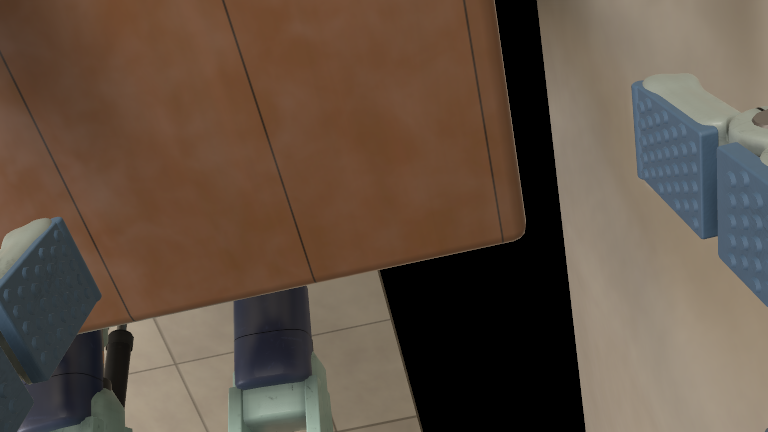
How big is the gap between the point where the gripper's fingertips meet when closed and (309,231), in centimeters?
32.2

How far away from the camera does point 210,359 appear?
1.58 metres

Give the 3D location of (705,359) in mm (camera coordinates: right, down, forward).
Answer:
(360, 161, 779)

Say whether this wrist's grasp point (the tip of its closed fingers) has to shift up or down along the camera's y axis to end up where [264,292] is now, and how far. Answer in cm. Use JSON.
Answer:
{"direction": "down", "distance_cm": 6.2}

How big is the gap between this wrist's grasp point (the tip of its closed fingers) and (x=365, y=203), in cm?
31.0

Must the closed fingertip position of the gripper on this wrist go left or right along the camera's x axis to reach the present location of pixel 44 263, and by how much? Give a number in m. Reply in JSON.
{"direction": "left", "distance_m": 0.069}

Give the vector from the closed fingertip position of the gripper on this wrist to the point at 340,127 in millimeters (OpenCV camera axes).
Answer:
(-20, -53, 283)

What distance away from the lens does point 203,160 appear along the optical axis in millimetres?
460

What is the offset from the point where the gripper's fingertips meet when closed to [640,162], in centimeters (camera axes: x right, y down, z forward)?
(6.9, -0.8, -0.5)

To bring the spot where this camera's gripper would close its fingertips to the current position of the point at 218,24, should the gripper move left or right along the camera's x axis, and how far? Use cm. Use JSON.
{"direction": "left", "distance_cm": 9.1}

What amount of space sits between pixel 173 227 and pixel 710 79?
47.2 cm

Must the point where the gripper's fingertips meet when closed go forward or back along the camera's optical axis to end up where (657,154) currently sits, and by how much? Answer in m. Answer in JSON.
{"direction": "back", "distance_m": 0.018}

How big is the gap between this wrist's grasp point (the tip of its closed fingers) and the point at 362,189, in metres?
0.30

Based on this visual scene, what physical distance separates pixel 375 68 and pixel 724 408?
57.6 cm

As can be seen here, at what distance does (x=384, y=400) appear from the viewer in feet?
5.44

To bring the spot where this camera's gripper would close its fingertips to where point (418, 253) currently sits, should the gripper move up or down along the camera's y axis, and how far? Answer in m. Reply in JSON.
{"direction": "down", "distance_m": 0.032}

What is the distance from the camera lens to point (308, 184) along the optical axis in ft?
1.55

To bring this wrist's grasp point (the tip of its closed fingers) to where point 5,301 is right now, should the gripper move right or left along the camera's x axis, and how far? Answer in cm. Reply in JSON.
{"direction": "left", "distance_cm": 6.9}

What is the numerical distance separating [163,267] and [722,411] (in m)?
0.62

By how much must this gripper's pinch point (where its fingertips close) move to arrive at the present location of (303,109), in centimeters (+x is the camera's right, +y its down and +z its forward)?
(-4.4, -6.3, 27.6)
